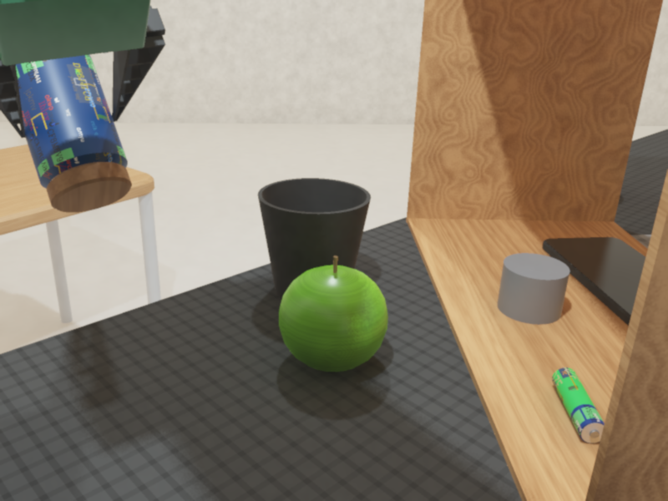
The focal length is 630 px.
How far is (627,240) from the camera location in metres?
0.599

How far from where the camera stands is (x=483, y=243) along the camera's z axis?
58.2cm

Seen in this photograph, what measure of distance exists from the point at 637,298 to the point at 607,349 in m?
0.241

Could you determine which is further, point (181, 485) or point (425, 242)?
point (425, 242)

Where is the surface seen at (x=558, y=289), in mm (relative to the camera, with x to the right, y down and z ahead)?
(155, 27, 438)

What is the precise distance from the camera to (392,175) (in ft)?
9.556

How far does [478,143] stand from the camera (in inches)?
23.95

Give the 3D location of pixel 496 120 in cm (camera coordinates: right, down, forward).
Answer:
(15.4, -12.3, 60.0)

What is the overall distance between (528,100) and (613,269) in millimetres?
179

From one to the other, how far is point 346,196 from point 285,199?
0.159ft

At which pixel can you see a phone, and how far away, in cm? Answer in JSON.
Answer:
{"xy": [602, 269], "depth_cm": 51.7}

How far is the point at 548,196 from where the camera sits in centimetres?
63.3

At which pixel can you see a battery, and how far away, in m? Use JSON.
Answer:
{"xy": [579, 405], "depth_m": 0.341}

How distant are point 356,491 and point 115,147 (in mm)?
303

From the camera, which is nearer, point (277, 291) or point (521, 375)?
point (521, 375)

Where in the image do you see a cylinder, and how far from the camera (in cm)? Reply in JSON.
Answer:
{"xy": [533, 288], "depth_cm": 43.6}

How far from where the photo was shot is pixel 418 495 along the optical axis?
0.302 metres

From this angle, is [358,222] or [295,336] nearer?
[295,336]

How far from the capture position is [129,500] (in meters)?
0.293

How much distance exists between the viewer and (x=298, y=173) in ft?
9.514

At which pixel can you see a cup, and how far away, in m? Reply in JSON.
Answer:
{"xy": [311, 231], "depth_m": 0.436}
